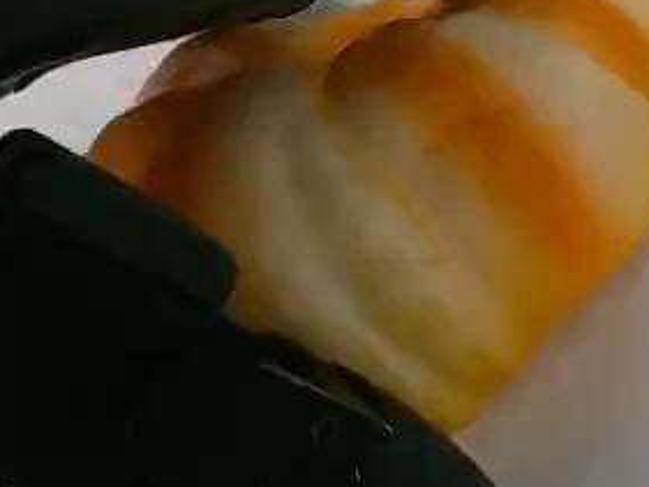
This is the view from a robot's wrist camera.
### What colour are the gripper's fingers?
The gripper's fingers are black.

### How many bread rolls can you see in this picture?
There is one bread roll in view.

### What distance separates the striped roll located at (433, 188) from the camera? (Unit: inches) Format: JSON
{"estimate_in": 4.7}

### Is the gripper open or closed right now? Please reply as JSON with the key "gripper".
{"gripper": "open"}

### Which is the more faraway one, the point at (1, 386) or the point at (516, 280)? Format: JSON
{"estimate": "point at (516, 280)"}

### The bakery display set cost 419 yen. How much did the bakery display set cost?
419 yen

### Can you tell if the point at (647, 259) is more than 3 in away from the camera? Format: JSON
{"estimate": true}

